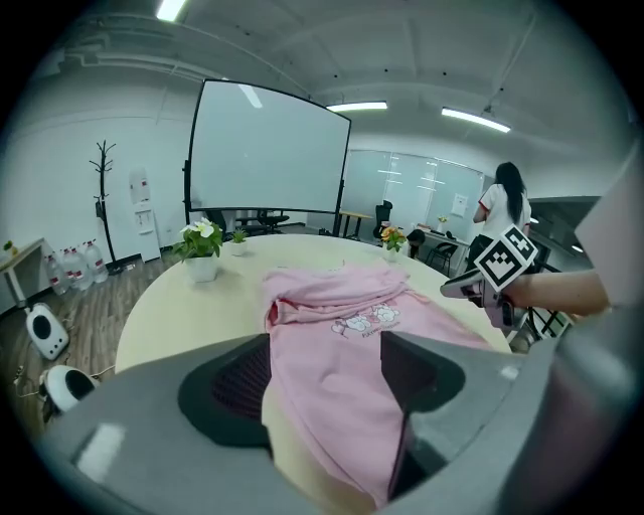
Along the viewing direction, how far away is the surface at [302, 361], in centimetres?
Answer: 17.3
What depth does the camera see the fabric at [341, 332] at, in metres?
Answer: 0.242
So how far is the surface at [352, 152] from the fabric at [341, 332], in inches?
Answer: 173.9
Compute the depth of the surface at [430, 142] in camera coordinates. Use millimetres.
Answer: 2518
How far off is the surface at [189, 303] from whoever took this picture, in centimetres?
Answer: 24.1
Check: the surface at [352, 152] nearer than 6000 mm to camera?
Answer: Yes.
